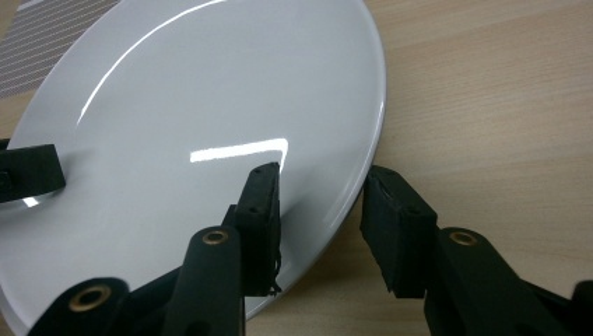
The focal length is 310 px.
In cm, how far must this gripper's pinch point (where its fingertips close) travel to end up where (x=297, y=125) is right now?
2.5

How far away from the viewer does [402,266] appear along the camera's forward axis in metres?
0.072

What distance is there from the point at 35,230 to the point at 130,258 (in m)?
0.058

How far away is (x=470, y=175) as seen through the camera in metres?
0.136

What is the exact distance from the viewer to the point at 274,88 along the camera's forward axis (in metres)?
0.136

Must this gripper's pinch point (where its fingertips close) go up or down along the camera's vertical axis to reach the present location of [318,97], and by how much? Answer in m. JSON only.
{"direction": "up", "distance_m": 0.034}

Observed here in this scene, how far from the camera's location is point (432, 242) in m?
0.070

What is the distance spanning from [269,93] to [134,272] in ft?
0.303

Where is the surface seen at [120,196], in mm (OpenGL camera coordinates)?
(-87, -14, -150)

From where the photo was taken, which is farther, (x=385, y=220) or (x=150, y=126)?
(x=150, y=126)

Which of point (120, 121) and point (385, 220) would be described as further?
point (120, 121)

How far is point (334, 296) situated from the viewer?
134 millimetres

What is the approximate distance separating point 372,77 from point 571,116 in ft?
0.335

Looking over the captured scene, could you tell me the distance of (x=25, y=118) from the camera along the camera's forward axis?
173 millimetres

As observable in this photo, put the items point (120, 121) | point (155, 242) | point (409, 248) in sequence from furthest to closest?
1. point (120, 121)
2. point (155, 242)
3. point (409, 248)

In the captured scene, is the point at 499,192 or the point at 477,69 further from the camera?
the point at 477,69

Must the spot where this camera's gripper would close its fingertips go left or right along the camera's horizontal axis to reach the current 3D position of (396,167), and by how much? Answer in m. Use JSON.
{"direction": "right", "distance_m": 0.040}

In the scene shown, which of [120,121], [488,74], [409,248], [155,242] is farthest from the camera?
[120,121]

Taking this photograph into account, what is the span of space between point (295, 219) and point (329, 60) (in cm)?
6.4

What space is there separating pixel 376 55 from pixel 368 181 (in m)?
0.042

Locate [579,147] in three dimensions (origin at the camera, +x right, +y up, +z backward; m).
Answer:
(0.119, 0.008, -0.127)

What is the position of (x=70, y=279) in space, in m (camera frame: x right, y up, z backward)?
(-0.093, -0.046, -0.125)

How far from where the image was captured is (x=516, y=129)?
137 mm

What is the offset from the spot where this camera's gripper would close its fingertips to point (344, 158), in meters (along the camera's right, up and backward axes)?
(0.006, 0.009, 0.017)

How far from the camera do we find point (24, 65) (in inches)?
12.46

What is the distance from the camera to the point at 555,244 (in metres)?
0.117

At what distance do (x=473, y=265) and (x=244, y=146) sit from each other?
9.7 cm
